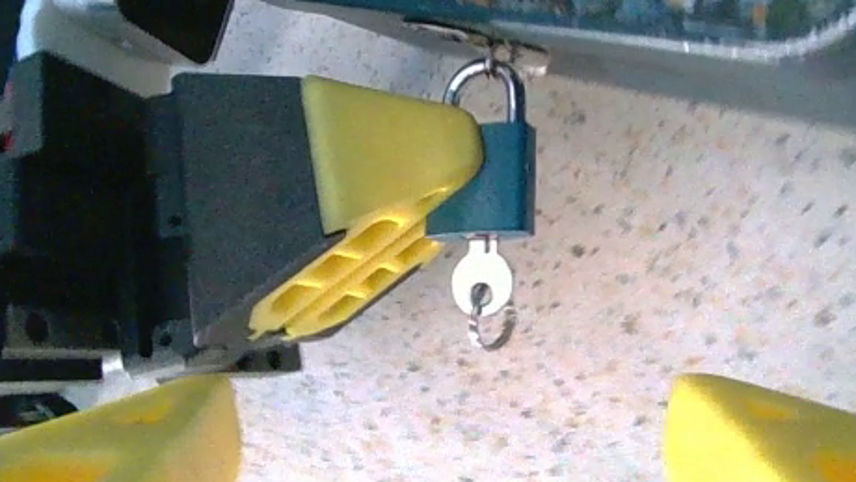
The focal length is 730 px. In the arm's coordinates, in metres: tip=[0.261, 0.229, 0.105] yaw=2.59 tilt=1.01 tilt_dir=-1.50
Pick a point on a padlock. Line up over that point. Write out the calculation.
Padlock: at (503, 181)
Going straight down, the gripper lands at: (749, 389)
Gap right in the image ~ -0.030 m
Gap up in the image ~ 0.045 m
Image right, in the arm's axes = (cos(yaw), sin(yaw)) = (cos(2.59), sin(2.59)) = (-0.852, 0.524)
Image up, in the arm's axes = (-sin(yaw), cos(yaw)) = (-0.524, -0.852)
Move = gap right * image right + gap up * image up = -0.030 * (-0.852, 0.524) + 0.045 * (-0.524, -0.852) = (0.002, -0.054) m
Goal = tip + move = (0.261, 0.229) + (0.002, -0.054) = (0.263, 0.175) m
Distance to move = sqrt(0.002**2 + (-0.054)**2) = 0.054 m
Lined up already (within 0.02 m)? 0.054 >= 0.02, so no
